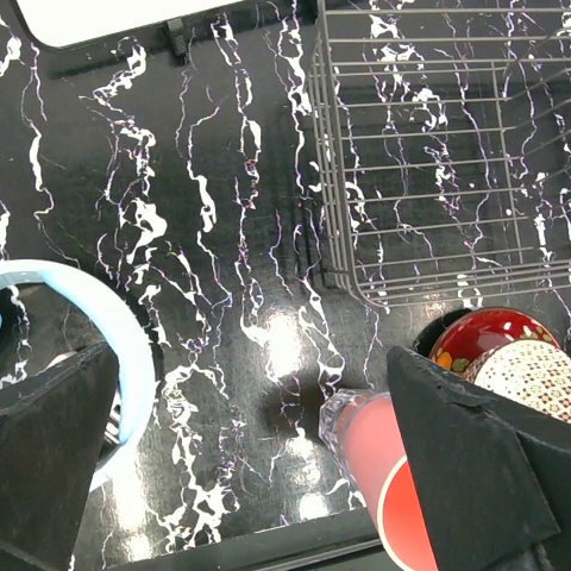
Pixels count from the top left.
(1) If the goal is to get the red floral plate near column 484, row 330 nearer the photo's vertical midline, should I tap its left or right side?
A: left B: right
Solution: B
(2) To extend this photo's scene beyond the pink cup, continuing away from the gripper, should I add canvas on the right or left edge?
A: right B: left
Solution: A
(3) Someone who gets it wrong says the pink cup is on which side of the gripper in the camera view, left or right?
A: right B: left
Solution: B
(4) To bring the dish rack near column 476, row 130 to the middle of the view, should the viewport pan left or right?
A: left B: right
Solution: B
